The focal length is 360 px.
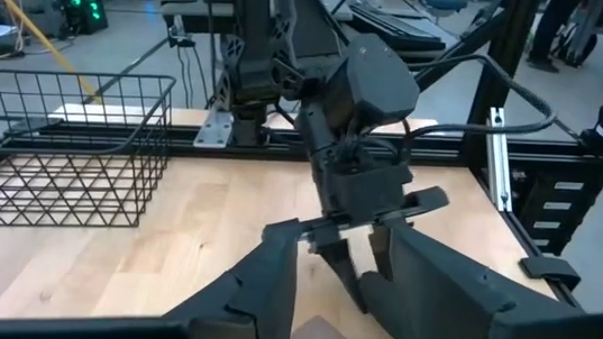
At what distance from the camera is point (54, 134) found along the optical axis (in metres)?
0.586

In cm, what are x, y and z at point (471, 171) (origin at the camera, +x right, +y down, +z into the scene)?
(27.0, 0.3, 57.1)

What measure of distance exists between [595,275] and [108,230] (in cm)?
167.8

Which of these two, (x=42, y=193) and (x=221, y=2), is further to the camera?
(x=221, y=2)

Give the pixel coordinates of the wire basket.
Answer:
[49,135]

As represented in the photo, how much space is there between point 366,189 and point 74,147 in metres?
0.493

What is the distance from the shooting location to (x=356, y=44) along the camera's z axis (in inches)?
11.64

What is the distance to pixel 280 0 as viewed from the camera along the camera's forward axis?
0.364 metres

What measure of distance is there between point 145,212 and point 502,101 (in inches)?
20.34

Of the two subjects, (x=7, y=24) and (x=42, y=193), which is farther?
(x=7, y=24)

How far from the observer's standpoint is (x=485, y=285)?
0.065 m

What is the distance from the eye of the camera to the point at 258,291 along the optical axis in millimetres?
66

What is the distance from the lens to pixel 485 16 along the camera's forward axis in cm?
47.2

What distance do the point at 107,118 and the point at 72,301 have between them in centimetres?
37.4

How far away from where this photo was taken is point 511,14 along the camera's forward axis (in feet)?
1.486

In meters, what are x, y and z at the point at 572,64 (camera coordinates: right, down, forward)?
(2.781, -1.079, 3.635)

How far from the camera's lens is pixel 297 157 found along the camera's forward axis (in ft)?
1.896

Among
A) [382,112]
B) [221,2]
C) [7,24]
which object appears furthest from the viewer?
[7,24]
